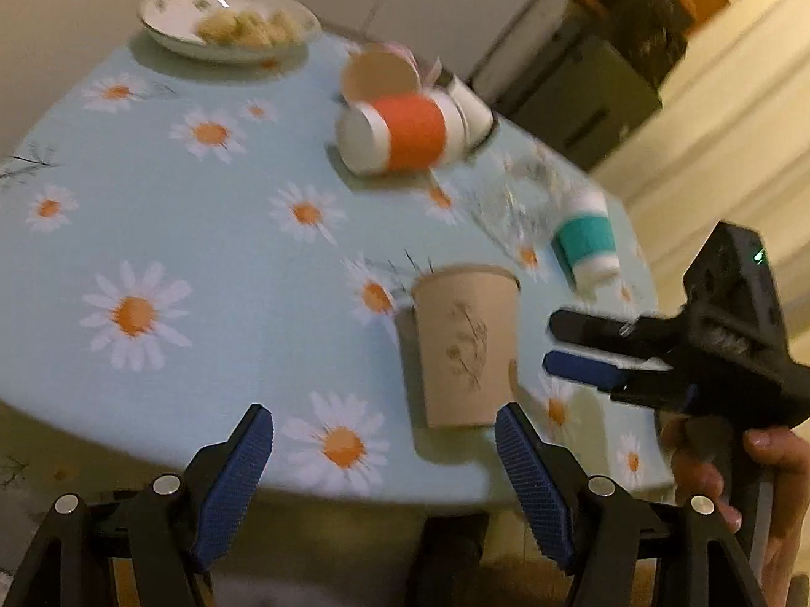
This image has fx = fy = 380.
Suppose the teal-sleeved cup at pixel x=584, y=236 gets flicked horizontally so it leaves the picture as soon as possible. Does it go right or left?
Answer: right
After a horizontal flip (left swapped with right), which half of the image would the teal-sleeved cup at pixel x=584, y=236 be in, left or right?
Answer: left
